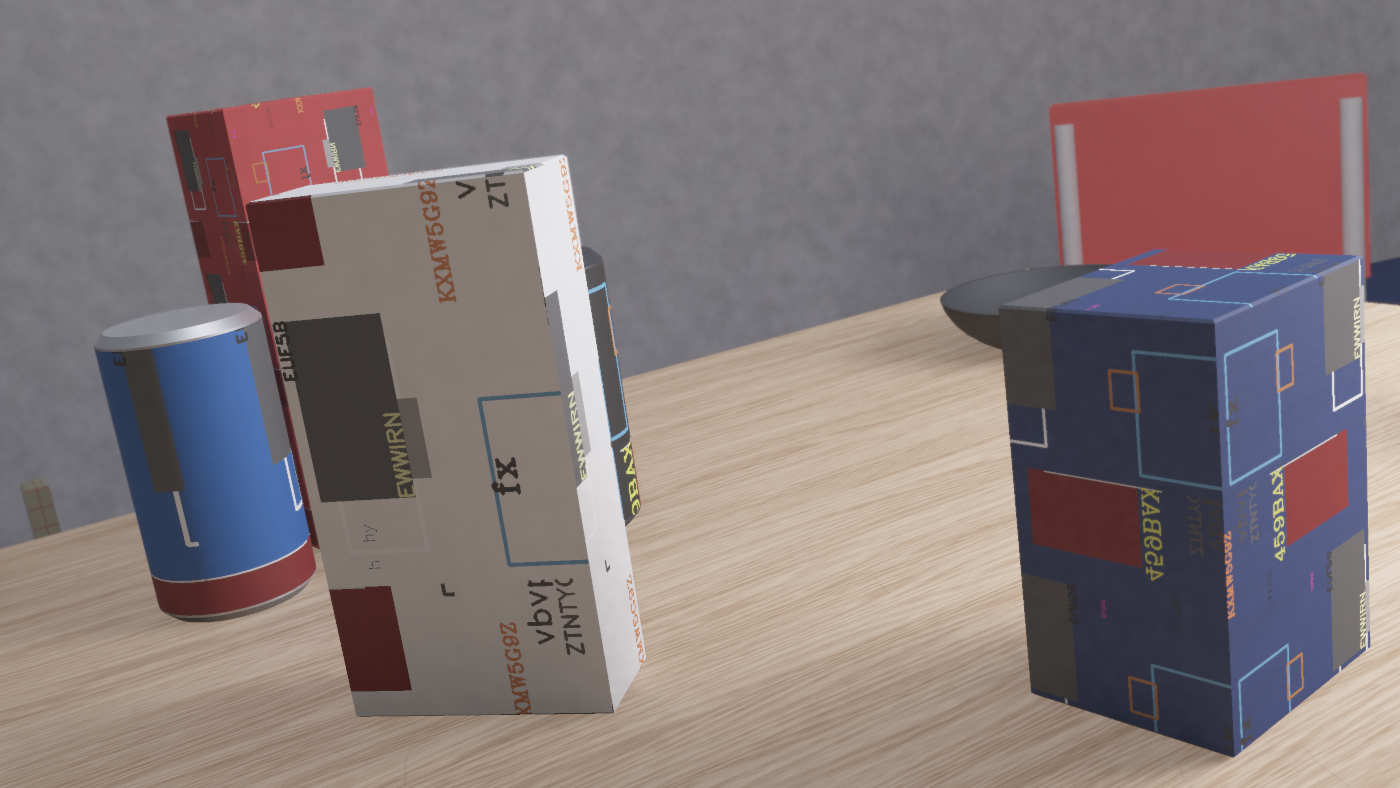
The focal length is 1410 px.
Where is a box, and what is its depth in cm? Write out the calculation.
Position in the image: (454, 438)
Edges: (404, 174), (490, 714)
Apparent size = sqrt((490 - 404)**2 + (714 - 174)**2) = 547 px
True size ~ 17.7 cm
Depth = focal length * true size / apparent size = 1410 * 17.7 / 547 = 45.6 cm
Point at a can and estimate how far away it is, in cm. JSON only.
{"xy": [207, 460], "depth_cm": 56.1}
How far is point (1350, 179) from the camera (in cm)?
189.9
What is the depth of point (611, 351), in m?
0.608
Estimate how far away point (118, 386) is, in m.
0.557
